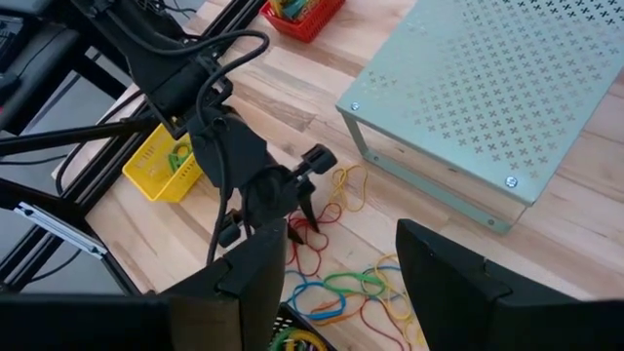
fingers to the black basket located at (289, 318) forward along the tool axis (cm): 20.2
required lateral move for the black basket located at (289, 318): left
